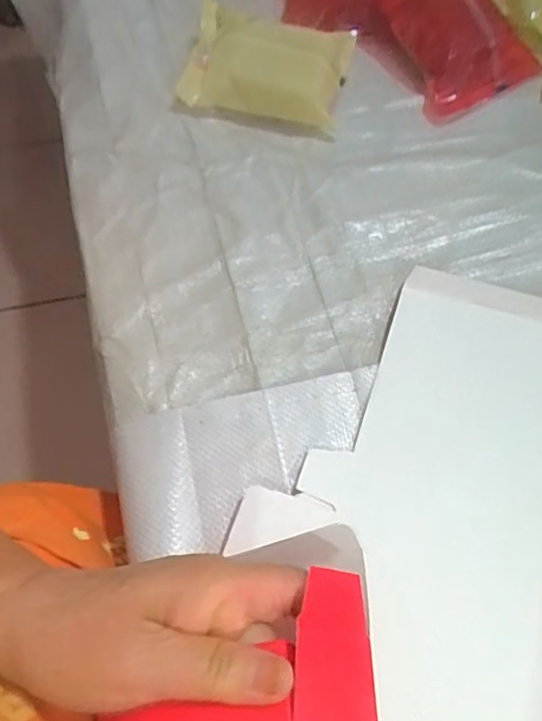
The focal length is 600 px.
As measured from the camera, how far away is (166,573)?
0.235 meters

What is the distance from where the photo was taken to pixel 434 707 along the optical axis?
0.307m

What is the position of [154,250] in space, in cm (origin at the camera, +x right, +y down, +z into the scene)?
(-8.4, -7.9, 45.1)

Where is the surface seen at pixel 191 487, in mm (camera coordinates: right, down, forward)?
(-50, 80, 377)

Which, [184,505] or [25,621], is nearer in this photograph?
[25,621]

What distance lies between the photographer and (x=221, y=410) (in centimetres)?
39.3

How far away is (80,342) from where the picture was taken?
1252mm

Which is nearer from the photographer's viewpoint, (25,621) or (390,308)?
(25,621)

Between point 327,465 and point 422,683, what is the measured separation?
13.4 cm

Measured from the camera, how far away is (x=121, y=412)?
401 mm

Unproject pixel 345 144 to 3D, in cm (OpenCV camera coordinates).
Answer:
(6.0, -16.9, 48.0)

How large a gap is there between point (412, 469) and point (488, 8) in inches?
15.16

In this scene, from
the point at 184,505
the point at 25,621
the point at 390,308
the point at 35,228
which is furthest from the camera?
the point at 35,228

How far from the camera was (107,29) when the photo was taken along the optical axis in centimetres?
51.1

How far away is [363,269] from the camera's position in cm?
43.7

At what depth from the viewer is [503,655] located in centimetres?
31.4

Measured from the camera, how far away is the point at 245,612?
0.763 ft

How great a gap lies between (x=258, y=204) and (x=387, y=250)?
0.338 feet

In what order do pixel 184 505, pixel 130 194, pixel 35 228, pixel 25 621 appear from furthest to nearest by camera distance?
pixel 35 228 > pixel 130 194 > pixel 184 505 > pixel 25 621

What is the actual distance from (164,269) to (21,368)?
92.8 cm

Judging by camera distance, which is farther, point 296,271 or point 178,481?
point 296,271

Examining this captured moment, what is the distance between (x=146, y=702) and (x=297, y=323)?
0.867 feet

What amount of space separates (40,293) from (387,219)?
3.215 ft
